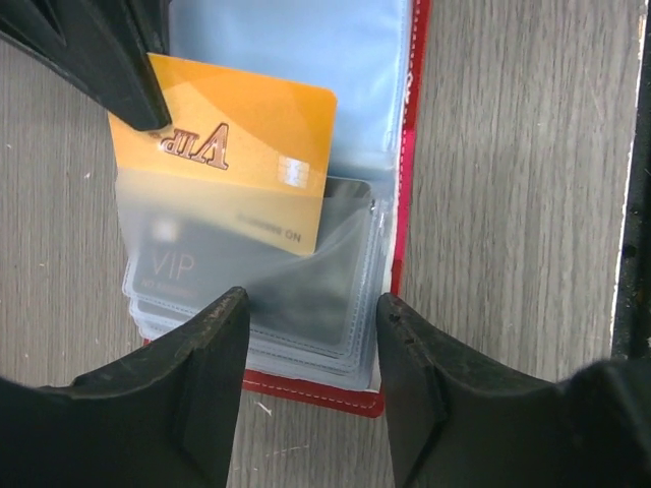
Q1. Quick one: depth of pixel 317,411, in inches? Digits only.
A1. 6.5

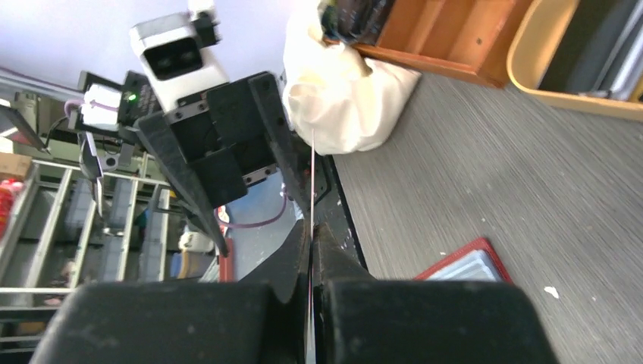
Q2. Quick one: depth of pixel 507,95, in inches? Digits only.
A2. 12.8

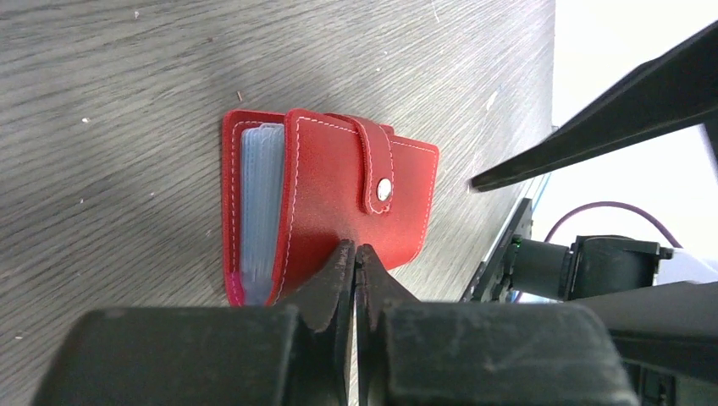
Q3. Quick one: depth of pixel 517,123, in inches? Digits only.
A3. 16.7

